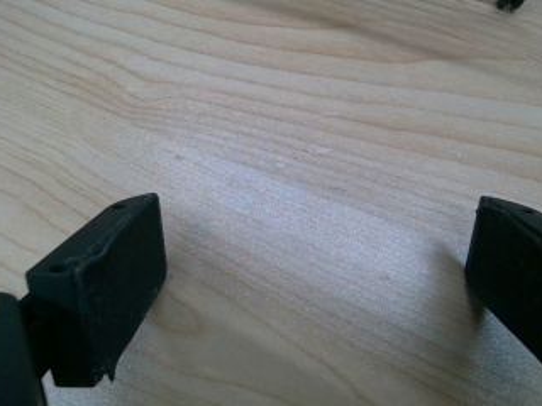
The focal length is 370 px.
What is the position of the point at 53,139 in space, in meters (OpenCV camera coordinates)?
(-0.071, -0.021, 0.121)

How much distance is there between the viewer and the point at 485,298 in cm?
8.5

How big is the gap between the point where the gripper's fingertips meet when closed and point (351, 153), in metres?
0.03

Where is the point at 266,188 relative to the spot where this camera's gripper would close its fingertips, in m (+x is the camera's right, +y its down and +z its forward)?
(-0.014, -0.013, -0.001)

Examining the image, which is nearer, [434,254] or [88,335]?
[88,335]

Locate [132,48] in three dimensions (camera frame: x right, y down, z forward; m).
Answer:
(-0.052, -0.058, 0.140)

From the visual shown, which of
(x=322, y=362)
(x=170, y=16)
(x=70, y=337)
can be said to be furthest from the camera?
(x=170, y=16)

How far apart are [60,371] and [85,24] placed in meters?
0.13

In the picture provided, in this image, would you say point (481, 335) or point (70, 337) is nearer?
point (70, 337)

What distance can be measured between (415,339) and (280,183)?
2.22 inches

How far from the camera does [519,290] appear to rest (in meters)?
0.07

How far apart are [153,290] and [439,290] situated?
7.3cm

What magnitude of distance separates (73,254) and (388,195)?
0.08 m

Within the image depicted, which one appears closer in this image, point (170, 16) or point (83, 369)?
point (83, 369)

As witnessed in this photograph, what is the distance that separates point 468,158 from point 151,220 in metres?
0.10

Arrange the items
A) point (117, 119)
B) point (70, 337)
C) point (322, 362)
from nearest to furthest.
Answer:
point (70, 337) → point (322, 362) → point (117, 119)

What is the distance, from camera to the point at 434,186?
0.11m

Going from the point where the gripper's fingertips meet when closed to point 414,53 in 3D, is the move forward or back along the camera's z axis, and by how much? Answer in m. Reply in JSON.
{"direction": "forward", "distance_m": 0.023}

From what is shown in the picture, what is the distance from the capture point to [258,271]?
0.326 ft

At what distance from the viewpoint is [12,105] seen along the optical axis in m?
0.13

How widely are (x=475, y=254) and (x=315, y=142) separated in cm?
5.7

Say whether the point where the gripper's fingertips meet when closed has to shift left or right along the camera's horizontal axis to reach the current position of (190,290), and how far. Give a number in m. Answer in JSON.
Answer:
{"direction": "left", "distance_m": 0.034}

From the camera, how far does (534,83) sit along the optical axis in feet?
0.42

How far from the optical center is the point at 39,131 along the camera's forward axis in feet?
0.40

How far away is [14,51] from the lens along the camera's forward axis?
0.14 metres

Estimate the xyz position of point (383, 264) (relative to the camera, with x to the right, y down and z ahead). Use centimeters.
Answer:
(3.1, 1.7, 9.9)

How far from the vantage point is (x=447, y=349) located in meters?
0.09
